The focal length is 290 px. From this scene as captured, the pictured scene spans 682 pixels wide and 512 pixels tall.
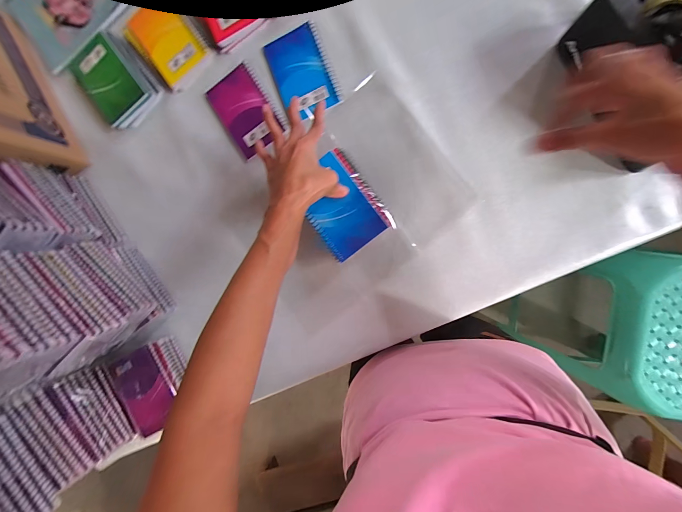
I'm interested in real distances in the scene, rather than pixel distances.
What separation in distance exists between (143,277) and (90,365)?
16.3 cm

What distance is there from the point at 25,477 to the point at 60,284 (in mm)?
235

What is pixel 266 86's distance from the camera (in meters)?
0.46

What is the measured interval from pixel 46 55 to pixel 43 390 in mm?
588

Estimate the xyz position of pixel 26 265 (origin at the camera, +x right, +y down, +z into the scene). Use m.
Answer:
(-0.372, 0.012, 0.349)

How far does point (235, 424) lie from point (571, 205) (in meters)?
0.49

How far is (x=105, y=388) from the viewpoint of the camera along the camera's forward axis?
0.48m

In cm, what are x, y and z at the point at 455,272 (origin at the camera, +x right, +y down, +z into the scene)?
(16.9, 2.4, 43.3)

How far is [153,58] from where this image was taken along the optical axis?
0.48 metres

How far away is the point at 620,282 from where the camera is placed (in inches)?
25.06

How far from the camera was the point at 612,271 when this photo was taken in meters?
0.65

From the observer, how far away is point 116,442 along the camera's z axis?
45.6cm

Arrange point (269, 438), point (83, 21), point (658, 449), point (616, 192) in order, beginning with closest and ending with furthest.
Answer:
point (616, 192) < point (83, 21) < point (658, 449) < point (269, 438)

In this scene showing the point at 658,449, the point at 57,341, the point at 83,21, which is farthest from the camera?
the point at 658,449

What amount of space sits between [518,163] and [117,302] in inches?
22.94

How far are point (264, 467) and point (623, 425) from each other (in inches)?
63.50

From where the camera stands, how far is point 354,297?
472 mm

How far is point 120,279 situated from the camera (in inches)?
16.98

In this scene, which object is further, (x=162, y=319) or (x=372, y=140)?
(x=162, y=319)

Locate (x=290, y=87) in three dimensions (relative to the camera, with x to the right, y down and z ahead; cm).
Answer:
(-7.6, -25.7, 44.9)

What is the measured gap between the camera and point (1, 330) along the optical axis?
0.904 ft

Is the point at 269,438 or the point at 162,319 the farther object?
the point at 269,438

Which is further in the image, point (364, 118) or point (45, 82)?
point (45, 82)
